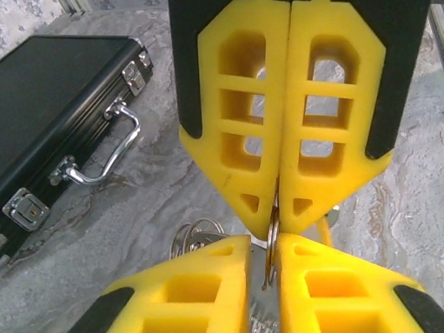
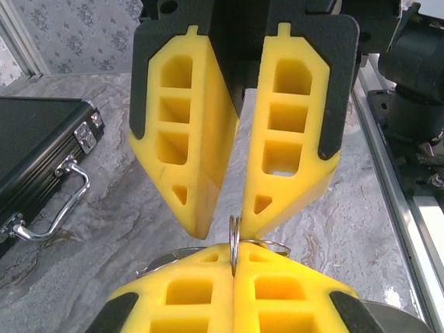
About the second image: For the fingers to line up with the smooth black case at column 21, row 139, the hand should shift 26 centimeters to the left.
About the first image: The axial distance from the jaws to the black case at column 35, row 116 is 26 centimeters.
